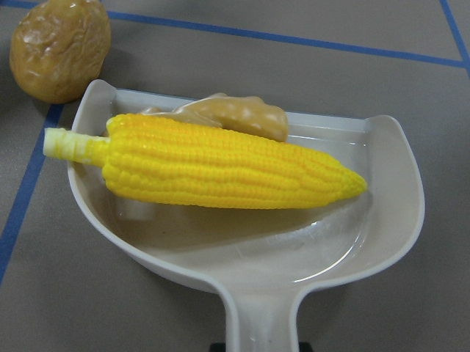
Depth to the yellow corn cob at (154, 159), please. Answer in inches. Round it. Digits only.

7

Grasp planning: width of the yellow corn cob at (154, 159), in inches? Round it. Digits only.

2

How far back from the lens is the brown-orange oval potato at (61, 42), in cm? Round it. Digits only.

25

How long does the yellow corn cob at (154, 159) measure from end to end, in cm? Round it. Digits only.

21

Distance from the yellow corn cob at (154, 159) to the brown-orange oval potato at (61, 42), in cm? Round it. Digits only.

14

